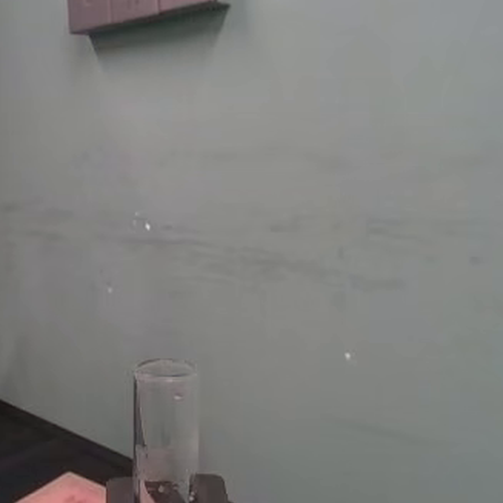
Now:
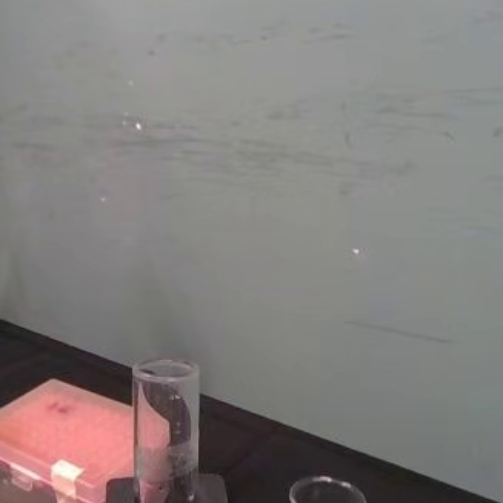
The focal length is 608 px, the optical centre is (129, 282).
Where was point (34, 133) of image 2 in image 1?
[48, 224]
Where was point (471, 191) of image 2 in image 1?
[452, 308]
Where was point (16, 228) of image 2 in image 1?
[23, 311]
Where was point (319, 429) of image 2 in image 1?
out of view
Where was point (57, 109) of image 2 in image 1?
[72, 205]
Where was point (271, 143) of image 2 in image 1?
[271, 252]
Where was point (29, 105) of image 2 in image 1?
[45, 199]
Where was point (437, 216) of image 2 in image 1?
[422, 328]
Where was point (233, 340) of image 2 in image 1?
[229, 432]
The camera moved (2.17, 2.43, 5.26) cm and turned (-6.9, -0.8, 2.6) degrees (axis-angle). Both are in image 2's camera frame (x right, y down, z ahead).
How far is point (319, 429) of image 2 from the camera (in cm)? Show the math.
In image 1: out of view, so can't triangulate
Depth ≈ 80.4 cm
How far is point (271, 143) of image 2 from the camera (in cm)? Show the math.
In image 1: (271, 252)
Lens distortion: small
Corrected for the turn = (271, 252) rotated by (6.9, 0.8, -2.6) degrees = (279, 171)
Parallax in y = 171 - 143 = 28 px
Pixels from centre = 171 - 282 = -111 px
Depth = (focal length · move down - pixels from centre · move ahead) / parallax = (608 · 2.43 - (-111) · 5.26) / 28 = (1477.44 - (-583.86)) / 28 = 2061.3 / 28 = 73.6 cm
